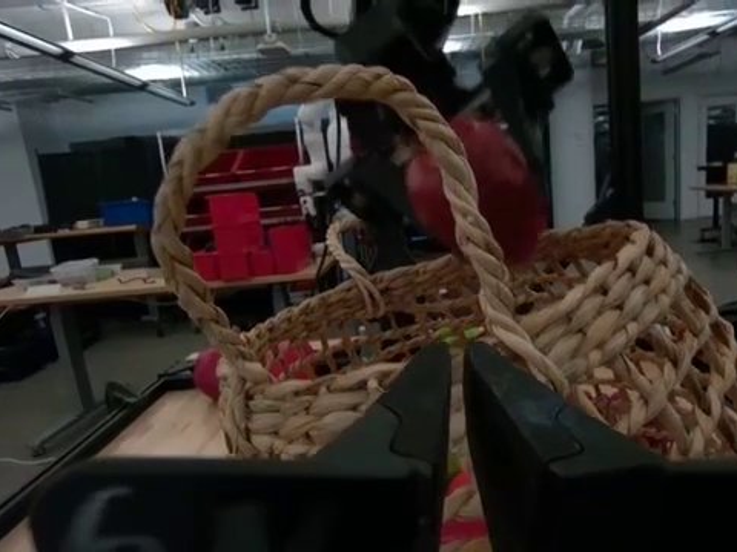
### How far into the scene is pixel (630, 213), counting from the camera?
~0.608m

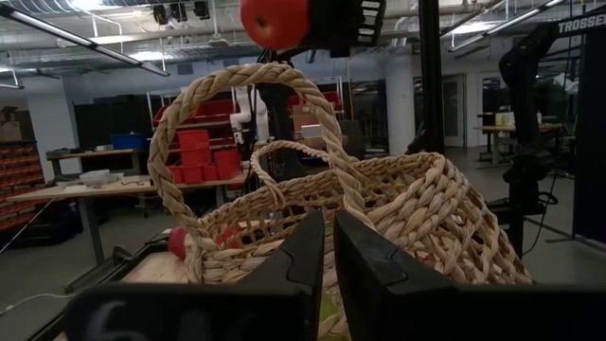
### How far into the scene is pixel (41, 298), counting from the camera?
~2.234m

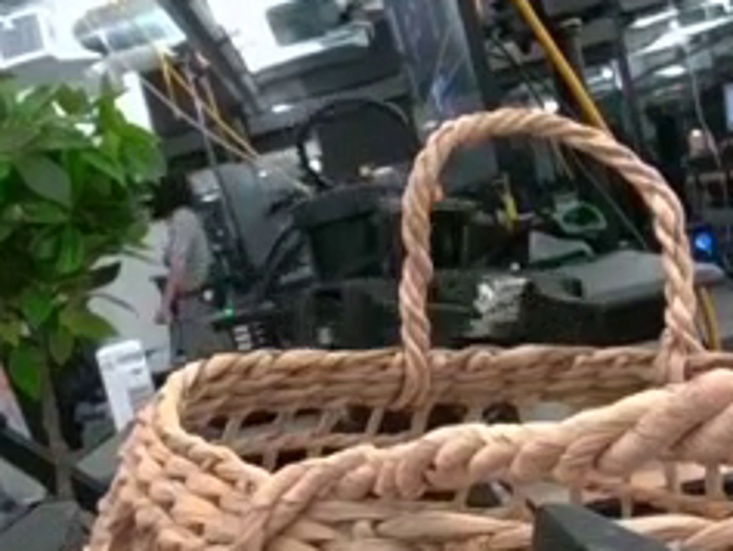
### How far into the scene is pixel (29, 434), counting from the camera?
~0.719m

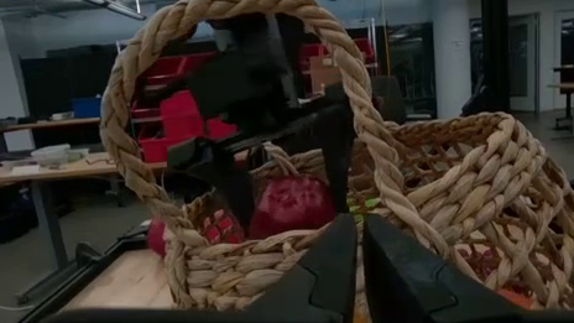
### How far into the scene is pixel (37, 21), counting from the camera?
~5.195m

